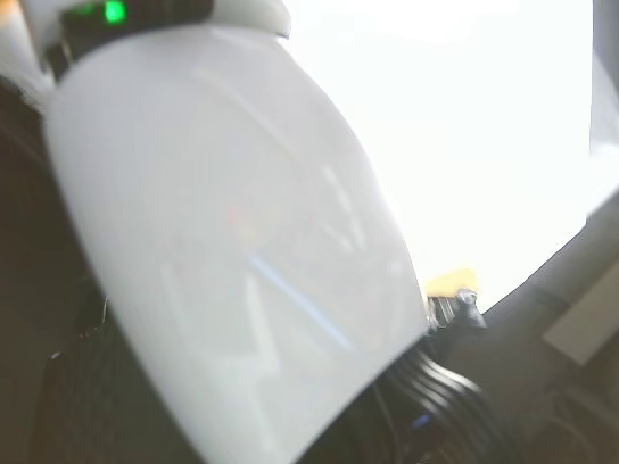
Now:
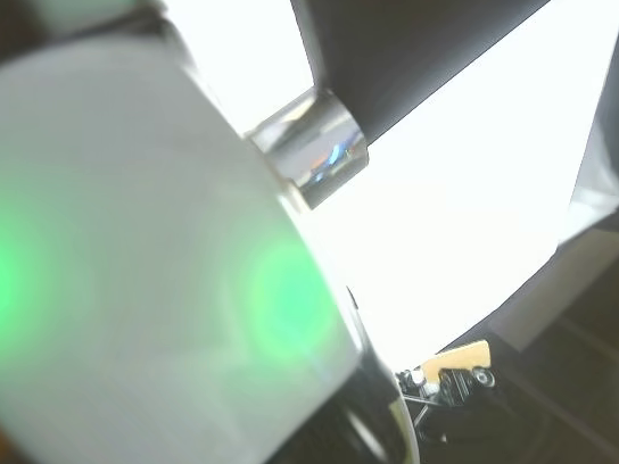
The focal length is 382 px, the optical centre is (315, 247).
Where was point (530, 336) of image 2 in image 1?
[591, 346]
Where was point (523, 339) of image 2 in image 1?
[583, 350]
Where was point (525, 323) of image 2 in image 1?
[583, 332]
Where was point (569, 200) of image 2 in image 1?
[586, 156]
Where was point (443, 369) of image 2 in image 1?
[428, 295]
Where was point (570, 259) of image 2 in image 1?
out of view
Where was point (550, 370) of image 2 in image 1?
out of view
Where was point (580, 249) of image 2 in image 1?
out of view
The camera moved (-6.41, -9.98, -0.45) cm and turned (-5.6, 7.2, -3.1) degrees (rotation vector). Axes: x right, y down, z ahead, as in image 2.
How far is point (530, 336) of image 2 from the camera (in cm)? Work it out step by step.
In image 1: (591, 346)
Lens distortion: too large to triangulate
Depth by eye ≈ 181.7 cm
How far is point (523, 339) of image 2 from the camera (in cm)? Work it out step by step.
In image 1: (583, 350)
Lens distortion: too large to triangulate
Depth by eye ≈ 181.6 cm
